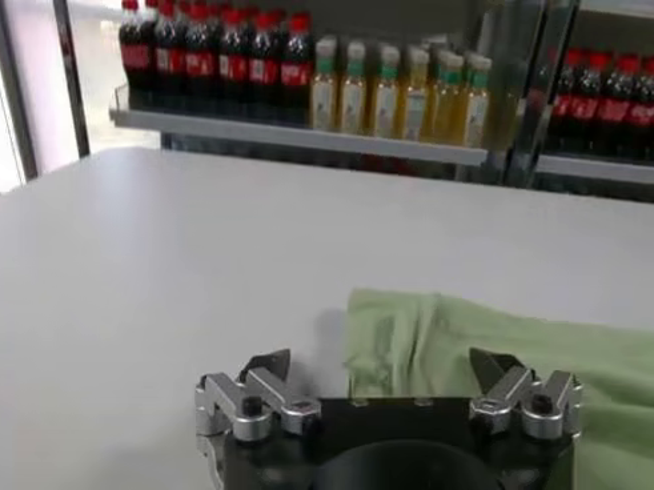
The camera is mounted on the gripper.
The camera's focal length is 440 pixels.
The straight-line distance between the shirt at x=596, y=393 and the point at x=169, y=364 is 223 mm.
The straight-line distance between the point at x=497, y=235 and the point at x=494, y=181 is 659 mm.
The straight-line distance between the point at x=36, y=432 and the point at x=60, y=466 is 23 mm.
